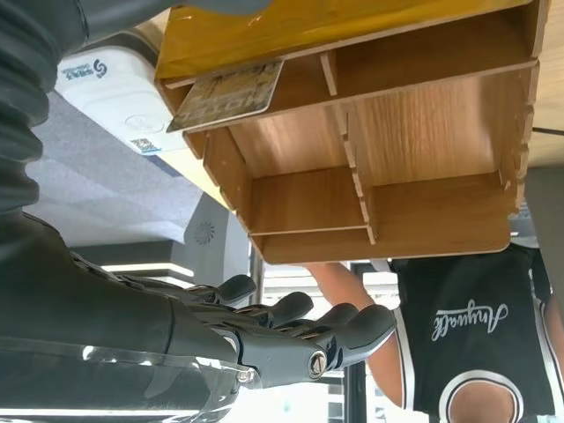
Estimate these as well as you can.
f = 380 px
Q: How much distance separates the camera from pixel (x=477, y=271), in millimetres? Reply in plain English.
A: Pixel (x=477, y=271) has a depth from the camera of 912 millimetres.
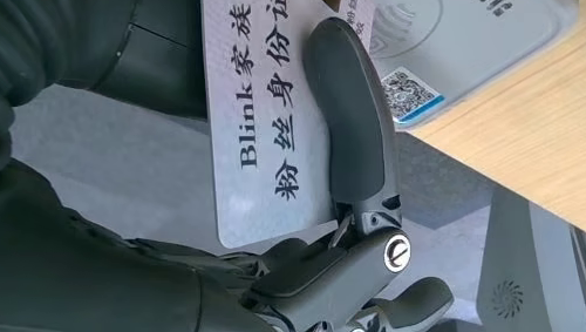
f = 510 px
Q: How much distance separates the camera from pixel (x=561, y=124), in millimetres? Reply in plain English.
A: Pixel (x=561, y=124) has a depth from the camera of 237 millimetres.
